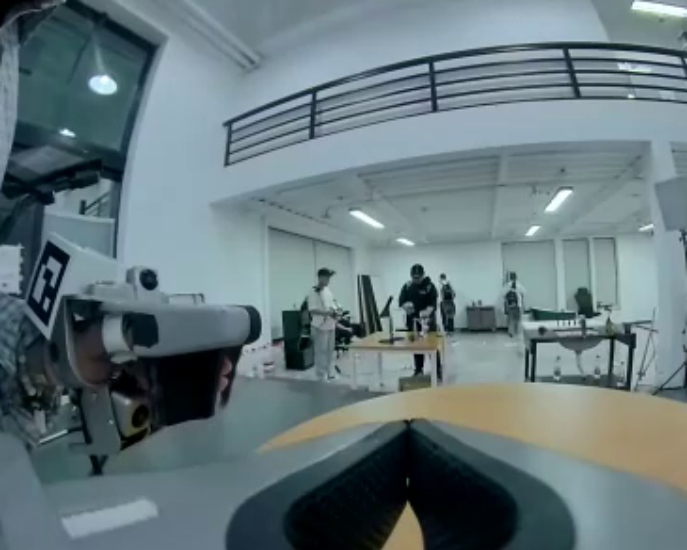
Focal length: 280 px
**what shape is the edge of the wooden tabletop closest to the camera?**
its edge is curved, like part of a round table.

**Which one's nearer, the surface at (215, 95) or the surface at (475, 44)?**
The surface at (475, 44), I think.

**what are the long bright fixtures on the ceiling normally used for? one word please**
lighting

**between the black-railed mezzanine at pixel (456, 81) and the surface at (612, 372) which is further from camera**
That's the black-railed mezzanine at pixel (456, 81).

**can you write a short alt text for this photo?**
a wrist or gripper camera view of a big white room where several people are standing near tables.

